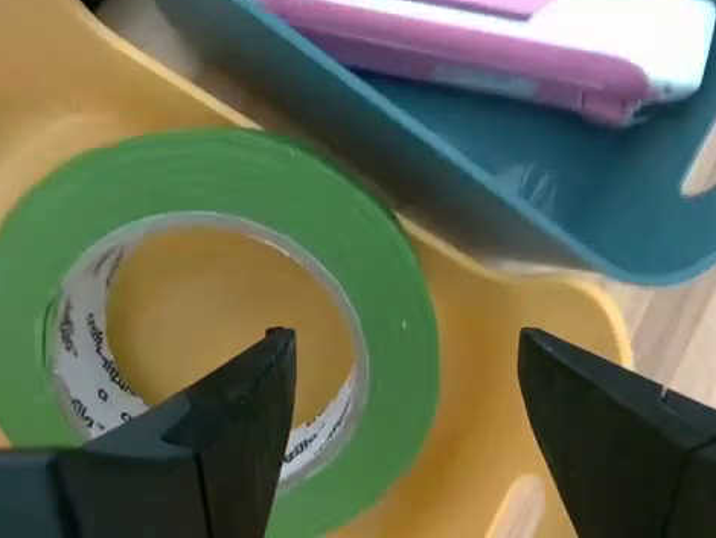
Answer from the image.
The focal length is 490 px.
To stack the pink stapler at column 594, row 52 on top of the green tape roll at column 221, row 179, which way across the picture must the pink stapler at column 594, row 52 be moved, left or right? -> left
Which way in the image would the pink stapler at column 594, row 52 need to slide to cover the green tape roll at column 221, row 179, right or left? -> left
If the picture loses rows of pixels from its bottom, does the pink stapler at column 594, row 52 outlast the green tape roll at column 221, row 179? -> yes
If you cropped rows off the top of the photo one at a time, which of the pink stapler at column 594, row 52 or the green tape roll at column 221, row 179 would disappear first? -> the pink stapler
